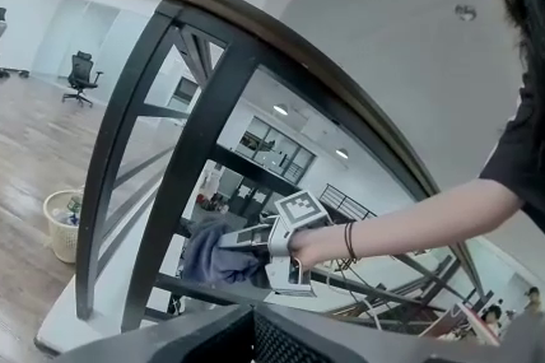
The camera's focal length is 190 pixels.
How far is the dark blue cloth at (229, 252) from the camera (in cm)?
36.7
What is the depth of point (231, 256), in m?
0.349
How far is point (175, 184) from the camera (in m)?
0.349
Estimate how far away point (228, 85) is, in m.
0.289
